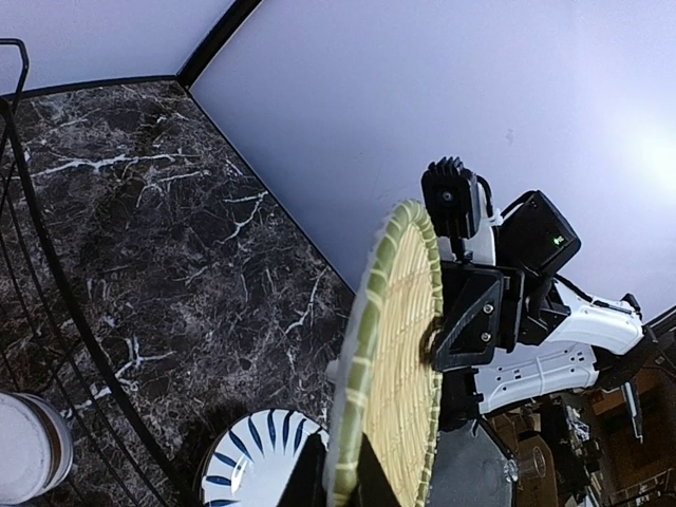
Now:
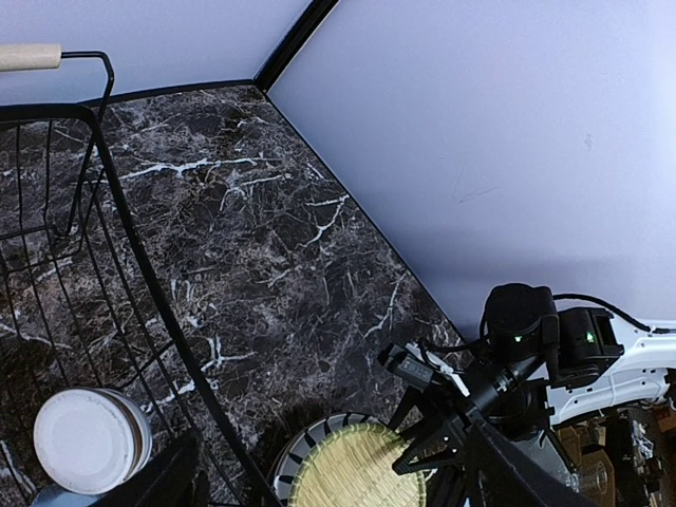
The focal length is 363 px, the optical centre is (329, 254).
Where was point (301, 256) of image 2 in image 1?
[218, 252]
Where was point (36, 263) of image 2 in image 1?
out of view
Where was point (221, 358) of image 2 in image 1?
[139, 359]
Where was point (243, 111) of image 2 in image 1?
[163, 107]
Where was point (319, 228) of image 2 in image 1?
[237, 225]
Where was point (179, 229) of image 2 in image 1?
[95, 227]
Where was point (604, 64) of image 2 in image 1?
[528, 62]
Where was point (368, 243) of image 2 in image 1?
[287, 239]
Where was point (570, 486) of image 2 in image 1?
[509, 472]
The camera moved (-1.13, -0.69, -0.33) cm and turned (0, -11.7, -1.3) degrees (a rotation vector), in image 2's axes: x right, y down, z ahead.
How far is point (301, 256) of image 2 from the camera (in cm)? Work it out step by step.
Match in image 1: (218, 252)
Lens distortion: small
Without the rotation = (218, 252) rotated by (0, 11.7, 1.3) degrees = (295, 250)
Shift in x = 295 − 301 = -6 px, too small to triangulate
Depth ≈ 50.6 cm
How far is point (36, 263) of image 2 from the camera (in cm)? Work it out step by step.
Match in image 1: out of view, so can't triangulate
Depth ≈ 27.1 cm
